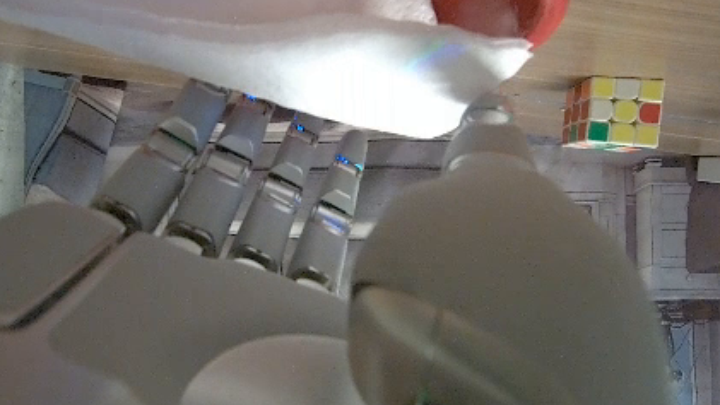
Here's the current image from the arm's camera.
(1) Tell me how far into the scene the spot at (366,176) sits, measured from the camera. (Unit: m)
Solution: about 0.730m
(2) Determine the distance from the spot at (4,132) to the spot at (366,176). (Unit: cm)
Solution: about 69.6cm
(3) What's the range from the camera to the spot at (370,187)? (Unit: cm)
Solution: about 73.0cm
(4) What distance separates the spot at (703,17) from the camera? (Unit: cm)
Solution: about 24.5cm
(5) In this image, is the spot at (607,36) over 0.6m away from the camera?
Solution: no
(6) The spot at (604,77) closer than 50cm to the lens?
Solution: yes
